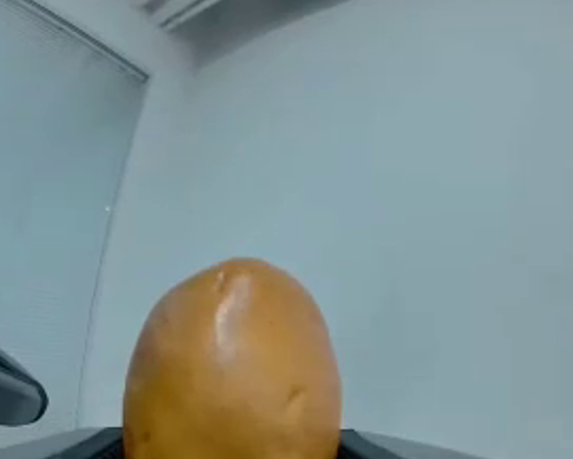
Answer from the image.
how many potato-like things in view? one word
One

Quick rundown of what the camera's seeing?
A smooth, rounded orange-brown object that looks like a potato fills the lower middle of the view. Behind it is a plain pale blue-grey wall, with a lighter panel edge on the left. Some dark parts show at the bottom and lower left.

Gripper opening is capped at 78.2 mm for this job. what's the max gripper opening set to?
78.2 mm

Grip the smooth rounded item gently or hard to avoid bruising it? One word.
Gently

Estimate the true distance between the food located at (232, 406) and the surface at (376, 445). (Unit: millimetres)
About 40 millimetres.

